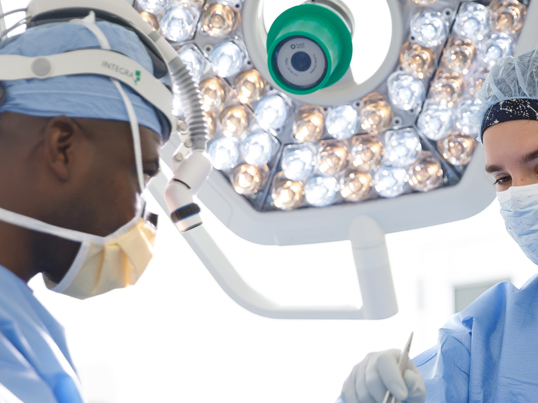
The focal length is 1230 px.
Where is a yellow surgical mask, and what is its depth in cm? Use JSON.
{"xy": [92, 255], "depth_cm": 109.1}
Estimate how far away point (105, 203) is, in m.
1.085
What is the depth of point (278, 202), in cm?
149.5
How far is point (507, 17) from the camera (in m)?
1.392
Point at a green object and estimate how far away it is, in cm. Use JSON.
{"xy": [308, 48], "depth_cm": 134.6}
